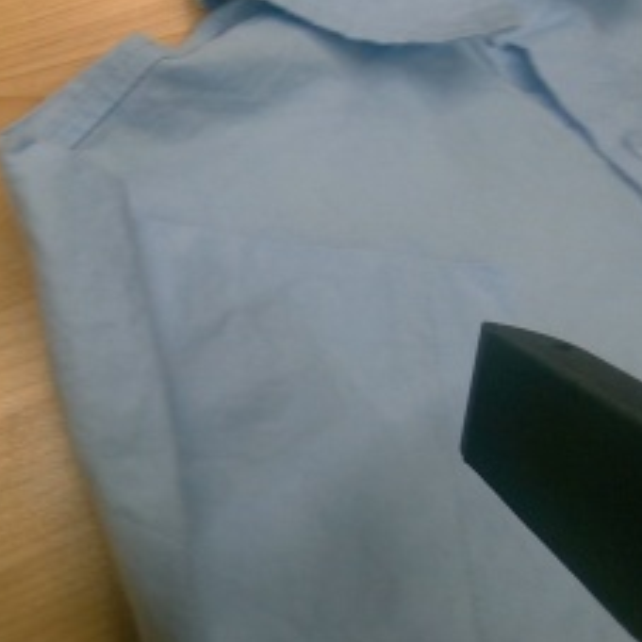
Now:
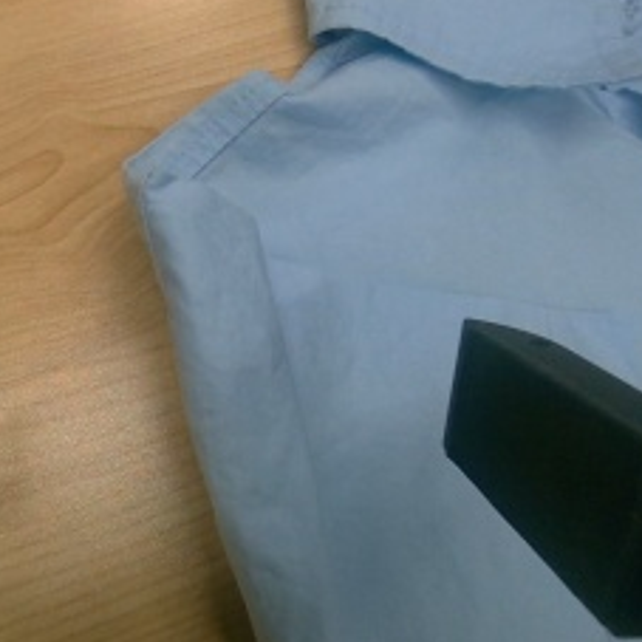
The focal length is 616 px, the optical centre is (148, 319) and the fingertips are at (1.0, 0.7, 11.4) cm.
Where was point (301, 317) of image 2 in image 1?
[175, 275]
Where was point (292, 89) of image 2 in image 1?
[175, 52]
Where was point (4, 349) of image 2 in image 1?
out of view
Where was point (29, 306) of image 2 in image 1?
out of view
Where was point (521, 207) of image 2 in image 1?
[405, 162]
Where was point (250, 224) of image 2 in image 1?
[116, 185]
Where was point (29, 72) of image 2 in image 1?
out of view
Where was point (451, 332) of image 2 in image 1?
[330, 285]
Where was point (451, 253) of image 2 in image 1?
[334, 208]
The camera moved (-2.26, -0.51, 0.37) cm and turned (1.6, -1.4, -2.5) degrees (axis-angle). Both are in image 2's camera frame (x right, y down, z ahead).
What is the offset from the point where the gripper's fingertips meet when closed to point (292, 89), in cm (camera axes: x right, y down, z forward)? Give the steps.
Same point in image 1: (175, 52)
Lens distortion: small
Corrected for the turn = (175, 52) rotated by (-1.6, 1.4, 2.5) degrees = (201, 74)
Parallax in x = 201 - 292 = -91 px
Pixels from centre = 201 - 148 = 53 px
Depth = (focal length * move right - pixels from centre * move ahead) / parallax = (616 * (-2.26) - 53 * 0.37) / (-91) = (-1392.16 - 19.61) / (-91) = -1411.77 / (-91) = 15.5 cm
Right of the camera = (x - centre x) * depth / focal length = (292 - 148) * 15.5 / 616 = 3.6 cm
Down from the camera = (y - centre y) * depth / focal length = (89 - 319) * 15.5 / 616 = -5.8 cm
From the fingertips = (right, down, depth) - fingertips = (3.6, -5.8, 15.5) - (1.0, 0.7, 11.4) = (2.6, -6.5, 4.1) cm
Between the fingers? no
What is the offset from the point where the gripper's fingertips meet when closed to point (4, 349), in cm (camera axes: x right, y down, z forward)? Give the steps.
Same point in image 1: out of view, so can't triangulate
Depth by eye: about 13.4 cm
Right of the camera = (x - centre x) * depth / focal length = (4 - 148) * 13.4 / 616 = -3.1 cm
Down from the camera = (y - centre y) * depth / focal length = (349 - 319) * 13.4 / 616 = 0.7 cm
From the fingertips = (right, down, depth) - fingertips = (-3.1, 0.7, 13.4) - (1.0, 0.7, 11.4) = (-4.1, 0.0, 2.0) cm
Between the fingers? no
